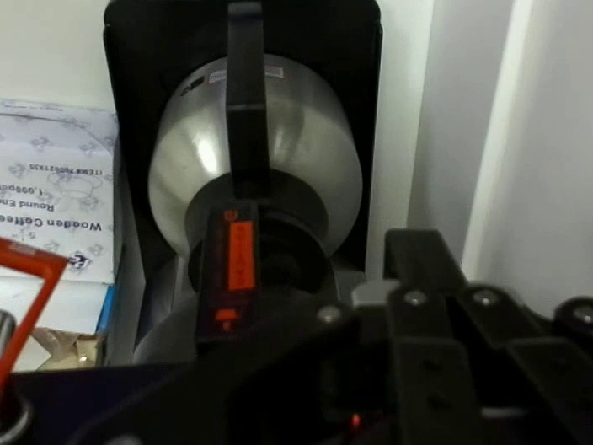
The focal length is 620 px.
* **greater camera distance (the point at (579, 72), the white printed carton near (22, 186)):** white printed carton near (22, 186)
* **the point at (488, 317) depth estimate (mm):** 121
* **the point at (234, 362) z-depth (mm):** 105
